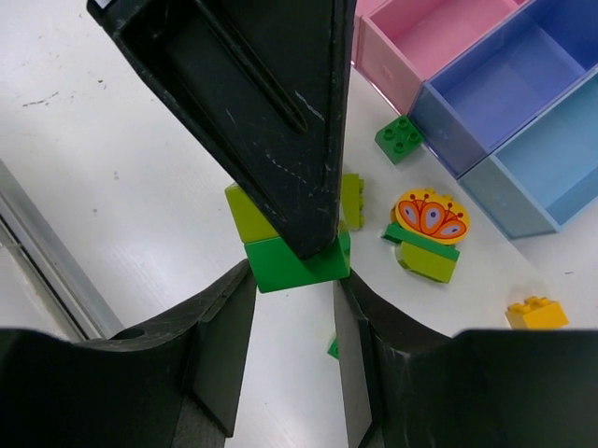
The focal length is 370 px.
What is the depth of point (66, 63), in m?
0.391
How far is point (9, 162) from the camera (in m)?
0.379
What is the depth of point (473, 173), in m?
0.310
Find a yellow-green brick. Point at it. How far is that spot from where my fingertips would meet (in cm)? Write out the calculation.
Where the fingertips would meet: at (292, 268), depth ~ 14.9 cm
Yellow-green brick: at (254, 228), depth ~ 11.9 cm
Ahead = object depth - fingertip depth = 11.9 - 14.9 = -3.0 cm
Right of the fingertips ~ -1.1 cm
Down from the fingertips ~ -1.7 cm
Distance = sqrt(ahead**2 + right**2 + down**2) = sqrt((-3.0)**2 + (-1.1)**2 + (-1.7)**2) = 3.6 cm
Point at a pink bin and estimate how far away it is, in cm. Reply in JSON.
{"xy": [405, 39], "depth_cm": 36.5}
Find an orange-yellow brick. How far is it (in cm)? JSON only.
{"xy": [543, 313], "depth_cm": 29.3}
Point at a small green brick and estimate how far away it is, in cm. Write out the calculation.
Position in the image: (399, 139)
Edge pixels: (383, 151), (414, 127)
Size in the image = sqrt((414 - 383)**2 + (151 - 127)**2) = 39 px
Actual size ~ 3.5 cm
Depth = focal length * actual size / size in the image = 370 * 3.5 / 39 = 33.2 cm
